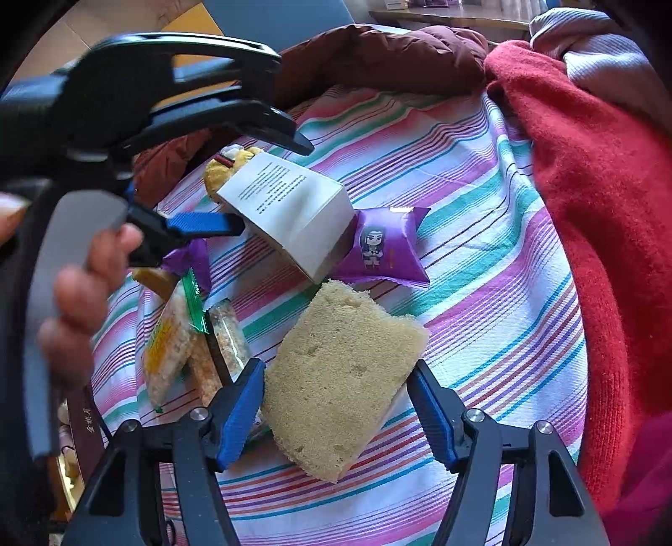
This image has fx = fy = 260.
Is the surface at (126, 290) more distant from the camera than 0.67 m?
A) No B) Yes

A

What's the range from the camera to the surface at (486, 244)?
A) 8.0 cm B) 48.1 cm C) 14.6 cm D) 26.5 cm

C

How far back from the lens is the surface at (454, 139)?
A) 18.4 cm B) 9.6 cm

A

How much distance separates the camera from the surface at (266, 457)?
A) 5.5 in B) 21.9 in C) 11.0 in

A

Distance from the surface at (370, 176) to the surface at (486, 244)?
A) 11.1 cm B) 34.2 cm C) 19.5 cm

A

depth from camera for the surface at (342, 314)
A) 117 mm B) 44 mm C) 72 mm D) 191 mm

A

